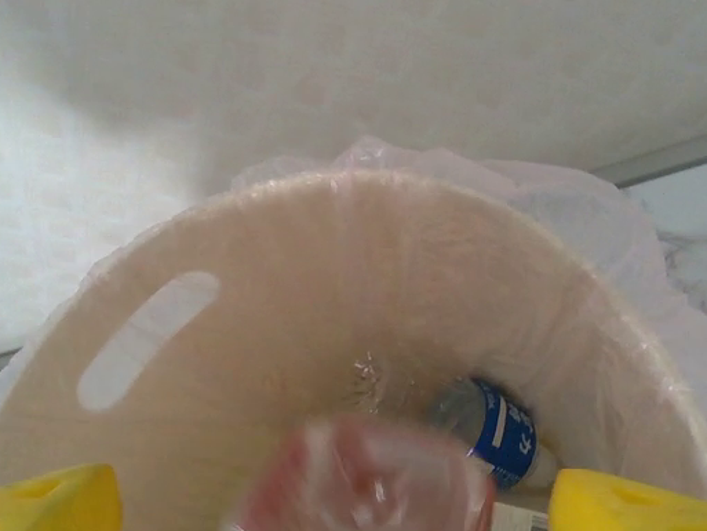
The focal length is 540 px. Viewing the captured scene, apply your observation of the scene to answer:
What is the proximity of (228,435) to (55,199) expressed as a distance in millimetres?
301

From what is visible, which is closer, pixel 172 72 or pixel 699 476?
pixel 699 476

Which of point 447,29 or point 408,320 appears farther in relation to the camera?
point 447,29

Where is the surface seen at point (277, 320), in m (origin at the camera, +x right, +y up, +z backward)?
(-0.042, -0.030, -0.294)

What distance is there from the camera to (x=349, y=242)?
243 mm

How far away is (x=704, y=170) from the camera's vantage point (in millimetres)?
474

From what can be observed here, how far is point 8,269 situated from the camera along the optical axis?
1.842 ft

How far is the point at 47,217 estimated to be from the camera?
498mm

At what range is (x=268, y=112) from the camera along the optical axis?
0.425 meters

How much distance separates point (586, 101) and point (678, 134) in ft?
0.365

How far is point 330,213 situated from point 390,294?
0.231 ft

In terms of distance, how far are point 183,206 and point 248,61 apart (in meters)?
0.173

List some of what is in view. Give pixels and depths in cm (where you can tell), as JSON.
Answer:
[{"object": "blurred red-labelled bottle", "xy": [367, 523]}, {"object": "blue-labelled bottle", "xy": [498, 433], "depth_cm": 31.1}]

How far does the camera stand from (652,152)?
50.7 centimetres

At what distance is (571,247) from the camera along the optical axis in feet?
0.524

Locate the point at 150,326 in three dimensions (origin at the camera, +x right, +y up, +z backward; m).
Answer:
(-0.098, -0.029, -0.258)

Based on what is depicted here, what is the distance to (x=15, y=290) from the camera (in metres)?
0.596

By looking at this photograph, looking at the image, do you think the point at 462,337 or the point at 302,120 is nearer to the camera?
the point at 462,337
